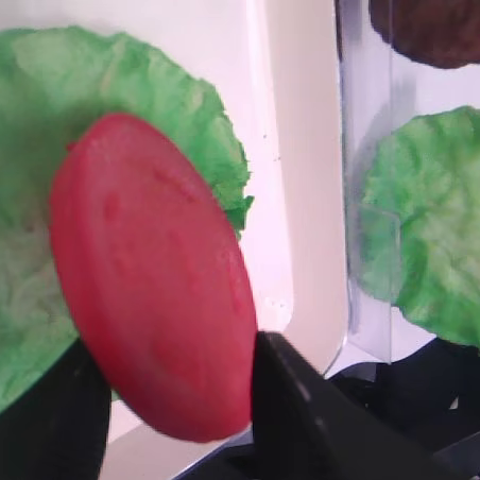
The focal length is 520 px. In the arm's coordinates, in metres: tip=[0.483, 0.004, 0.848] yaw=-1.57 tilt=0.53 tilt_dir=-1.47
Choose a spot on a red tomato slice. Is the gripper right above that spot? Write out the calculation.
Red tomato slice: pixel (151, 264)
Spot straight below the gripper: (184, 351)
Offset right in the image ≈ -0.009 m
Offset up in the image ≈ 0.024 m
Image right, in the arm's axes = (cos(yaw), sin(yaw)) = (cos(-1.57), sin(-1.57)) = (0.001, -1.000)
Image up, in the arm's axes = (-sin(yaw), cos(yaw)) = (1.000, 0.001)
Move = offset right × image right + offset up × image up = -0.009 × (0.001, -1.000) + 0.024 × (1.000, 0.001) = (0.024, 0.009) m
New position = tip + move = (0.483, 0.004) + (0.024, 0.009) = (0.507, 0.013) m
Distance to move = √(0.024² + 0.009²) = 0.026 m
Lined up (within 0.02 m)? 0.026 ≥ 0.02, so no
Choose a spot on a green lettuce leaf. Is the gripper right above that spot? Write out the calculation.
Green lettuce leaf: pixel (444, 174)
Spot straight below the gripper: (184, 351)
Offset right in the image ≈ 0.149 m
Offset up in the image ≈ 0.017 m
Image right, in the arm's axes = (cos(yaw), sin(yaw)) = (cos(-1.57), sin(-1.57)) = (0.001, -1.000)
Image up, in the arm's axes = (-sin(yaw), cos(yaw)) = (1.000, 0.001)
Move = offset right × image right + offset up × image up = 0.149 × (0.001, -1.000) + 0.017 × (1.000, 0.001) = (0.017, -0.149) m
New position = tip + move = (0.483, 0.004) + (0.017, -0.149) = (0.500, -0.145) m
Distance to move = √(0.017² + (-0.149)²) = 0.150 m
Lined up (within 0.02 m)? 0.150 ≥ 0.02, so no
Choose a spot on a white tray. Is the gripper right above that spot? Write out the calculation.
White tray: pixel (267, 52)
Spot straight below the gripper: (184, 351)
Offset right in the image ≈ 0.072 m
Offset up in the image ≈ 0.066 m
Image right, in the arm's axes = (cos(yaw), sin(yaw)) = (cos(-1.57), sin(-1.57)) = (0.001, -1.000)
Image up, in the arm's axes = (-sin(yaw), cos(yaw)) = (1.000, 0.001)
Move = offset right × image right + offset up × image up = 0.072 × (0.001, -1.000) + 0.066 × (1.000, 0.001) = (0.066, -0.072) m
New position = tip + move = (0.483, 0.004) + (0.066, -0.072) = (0.549, -0.068) m
Distance to move = √(0.066² + (-0.072)²) = 0.098 m
Lined up (within 0.02 m)? 0.098 ≥ 0.02, so no
